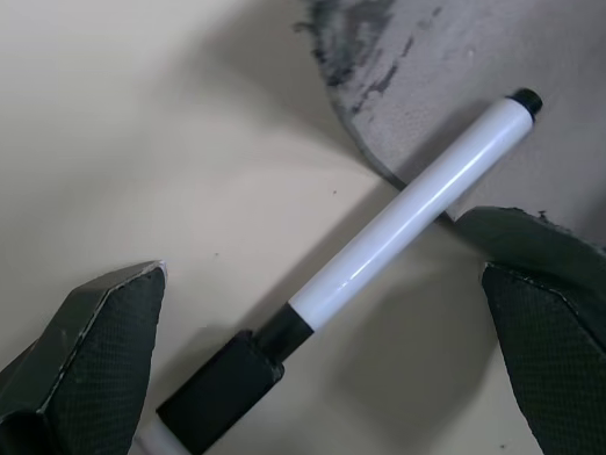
Quick one: depth of the white marker at (373,246)? Roughly is fine. Don't use digits. -> Ninety-five millimetres
At what distance from the camera does the surface at (373,195) appear? Roughly is fine. Don't use digits. -> One hundred eleven millimetres
Depth of the surface at (185,389) from the viewer? Roughly is fine. Don't use digits. -> Eighty-eight millimetres
So how far away from us is the surface at (511,120) in this picture? Roughly is fine. Don't use digits. -> Ninety-nine millimetres
